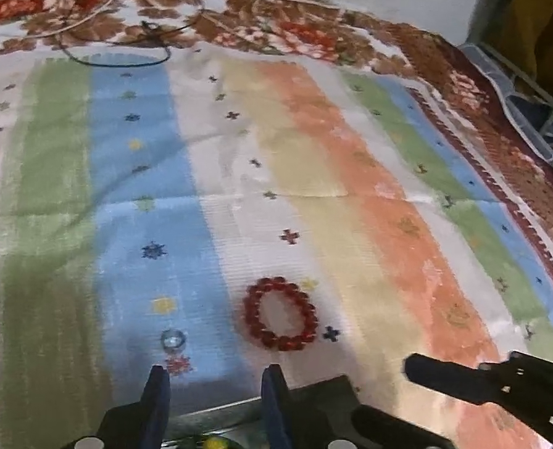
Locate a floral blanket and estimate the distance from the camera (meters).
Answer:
(269, 27), 0.815 meters

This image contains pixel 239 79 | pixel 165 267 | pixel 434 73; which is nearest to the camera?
pixel 165 267

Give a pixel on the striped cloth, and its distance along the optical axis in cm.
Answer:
[60,224], 32.9 cm

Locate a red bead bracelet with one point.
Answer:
(279, 313)

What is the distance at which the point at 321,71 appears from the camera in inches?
30.34

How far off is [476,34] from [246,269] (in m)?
1.359

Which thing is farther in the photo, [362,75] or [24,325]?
[362,75]

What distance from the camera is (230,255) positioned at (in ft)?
1.199

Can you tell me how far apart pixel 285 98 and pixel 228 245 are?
0.359 meters

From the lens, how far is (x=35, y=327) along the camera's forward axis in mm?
252

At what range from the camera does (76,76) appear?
51.6cm

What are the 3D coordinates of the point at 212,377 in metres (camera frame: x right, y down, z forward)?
(-0.049, 0.120, 0.280)

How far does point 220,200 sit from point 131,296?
15.2 cm

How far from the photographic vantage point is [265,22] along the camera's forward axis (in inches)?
32.25

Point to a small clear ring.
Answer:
(173, 337)

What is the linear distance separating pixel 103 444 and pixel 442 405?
352 mm

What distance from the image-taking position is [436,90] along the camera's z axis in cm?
97.6

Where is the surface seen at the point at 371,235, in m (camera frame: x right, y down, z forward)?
(0.116, 0.011, 0.454)

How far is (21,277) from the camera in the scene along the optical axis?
0.908ft

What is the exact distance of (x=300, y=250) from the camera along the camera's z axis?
1.307 ft

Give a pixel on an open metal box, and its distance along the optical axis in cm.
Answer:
(210, 416), 22.0 cm

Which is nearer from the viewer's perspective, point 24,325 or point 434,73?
point 24,325
